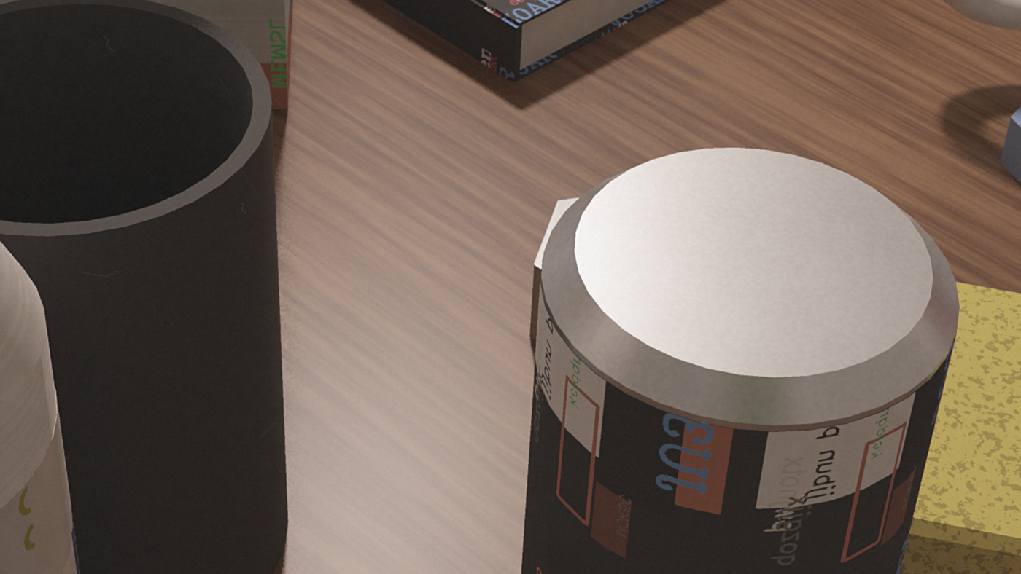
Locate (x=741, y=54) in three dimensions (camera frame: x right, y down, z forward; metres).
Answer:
(0.059, -0.059, 0.540)

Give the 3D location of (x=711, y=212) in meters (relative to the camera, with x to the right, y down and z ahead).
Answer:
(0.026, -0.010, 0.274)

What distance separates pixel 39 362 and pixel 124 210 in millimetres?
114

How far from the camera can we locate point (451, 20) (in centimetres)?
53.4

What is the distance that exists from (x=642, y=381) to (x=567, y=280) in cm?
1.9

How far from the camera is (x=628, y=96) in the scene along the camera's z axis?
1.719 feet

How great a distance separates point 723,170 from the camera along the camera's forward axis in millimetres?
281

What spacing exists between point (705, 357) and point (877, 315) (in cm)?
2.3

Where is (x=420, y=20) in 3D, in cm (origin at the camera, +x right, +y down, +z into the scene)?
(-2.3, -6.8, 54.4)

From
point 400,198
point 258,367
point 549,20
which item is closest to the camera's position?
point 258,367

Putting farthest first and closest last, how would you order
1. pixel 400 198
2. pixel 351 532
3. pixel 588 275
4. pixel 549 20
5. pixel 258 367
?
pixel 549 20 > pixel 400 198 > pixel 351 532 > pixel 258 367 > pixel 588 275

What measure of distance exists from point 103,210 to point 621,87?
0.557 ft

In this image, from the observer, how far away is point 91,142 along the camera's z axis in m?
0.386

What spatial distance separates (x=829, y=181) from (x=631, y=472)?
0.049 m

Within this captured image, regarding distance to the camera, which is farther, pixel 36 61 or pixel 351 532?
pixel 351 532

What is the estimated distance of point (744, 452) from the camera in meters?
0.253

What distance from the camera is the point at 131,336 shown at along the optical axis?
33.6cm

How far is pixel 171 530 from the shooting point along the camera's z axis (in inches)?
14.47

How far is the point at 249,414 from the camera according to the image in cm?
36.8

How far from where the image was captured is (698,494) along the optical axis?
0.259m

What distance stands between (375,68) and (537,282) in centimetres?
10.8

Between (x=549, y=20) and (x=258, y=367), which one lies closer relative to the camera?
(x=258, y=367)

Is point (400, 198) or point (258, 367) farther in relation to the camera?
point (400, 198)
